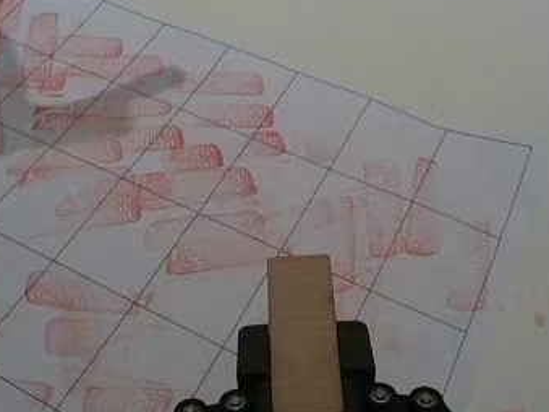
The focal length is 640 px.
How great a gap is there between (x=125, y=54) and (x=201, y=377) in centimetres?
14.2

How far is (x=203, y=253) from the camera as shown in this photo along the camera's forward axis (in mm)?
229

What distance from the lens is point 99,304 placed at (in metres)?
0.222

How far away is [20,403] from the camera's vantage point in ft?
0.683

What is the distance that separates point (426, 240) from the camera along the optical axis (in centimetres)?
23.1

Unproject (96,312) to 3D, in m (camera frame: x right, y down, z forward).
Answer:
(-0.061, 0.036, 0.221)

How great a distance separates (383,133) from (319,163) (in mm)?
29

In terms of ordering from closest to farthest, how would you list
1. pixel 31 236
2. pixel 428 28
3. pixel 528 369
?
1. pixel 528 369
2. pixel 31 236
3. pixel 428 28

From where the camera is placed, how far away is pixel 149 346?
215 millimetres

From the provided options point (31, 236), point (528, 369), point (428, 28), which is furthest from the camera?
point (428, 28)

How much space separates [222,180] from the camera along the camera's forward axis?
0.241m

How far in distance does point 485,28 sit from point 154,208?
0.542 ft

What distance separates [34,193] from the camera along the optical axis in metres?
0.241

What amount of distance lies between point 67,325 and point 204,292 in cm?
4.8

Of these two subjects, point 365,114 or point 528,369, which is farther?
point 365,114

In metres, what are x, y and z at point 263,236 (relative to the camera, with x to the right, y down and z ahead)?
(-0.004, 0.011, 0.231)

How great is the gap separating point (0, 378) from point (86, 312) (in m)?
0.034

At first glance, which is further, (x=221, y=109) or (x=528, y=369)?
(x=221, y=109)

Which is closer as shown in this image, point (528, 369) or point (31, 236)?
point (528, 369)

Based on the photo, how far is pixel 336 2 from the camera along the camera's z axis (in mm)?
285

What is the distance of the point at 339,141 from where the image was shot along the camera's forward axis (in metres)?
0.249

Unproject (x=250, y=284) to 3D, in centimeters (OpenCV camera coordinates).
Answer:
(-0.8, 2.7, 22.3)
